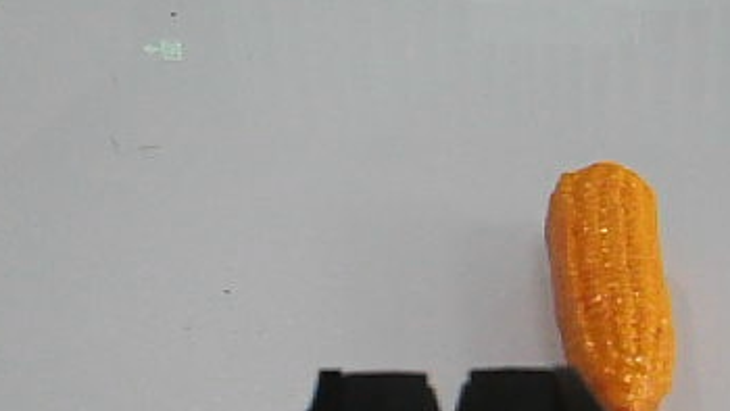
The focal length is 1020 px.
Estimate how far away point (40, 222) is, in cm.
49.9
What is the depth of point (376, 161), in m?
0.541
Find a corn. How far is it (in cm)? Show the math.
Position in the image: (601, 230)
Endpoints: (556, 301), (666, 286)
Size in pixels = √((666 - 556)² + (301 - 286)²) = 111 px
True size ≈ 4.1 cm
Depth = focal length · true size / size in pixels = 1020 · 4.1 / 111 = 37.7 cm
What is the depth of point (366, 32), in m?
0.709
